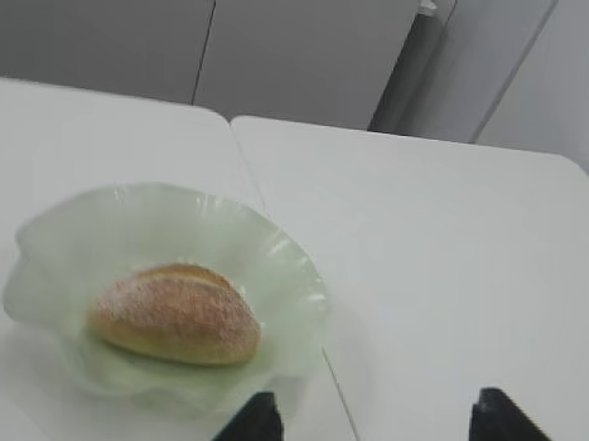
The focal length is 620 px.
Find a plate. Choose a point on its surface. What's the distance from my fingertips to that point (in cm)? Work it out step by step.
Where the fingertips would meet: pixel (373, 407), depth ≈ 12.1 cm
Plate: pixel (106, 233), depth ≈ 47.6 cm
Forward = object depth - fingertip depth = 47.6 - 12.1 = 35.5 cm
Right of the fingertips ≈ -20.7 cm
Down from the fingertips ≈ -5.9 cm
Distance = sqrt(forward^2 + right^2 + down^2) = sqrt(35.5^2 + (-20.7)^2 + (-5.9)^2) = 41.5 cm
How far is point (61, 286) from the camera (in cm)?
43.2
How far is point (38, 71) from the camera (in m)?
1.120
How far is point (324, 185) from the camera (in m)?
0.717
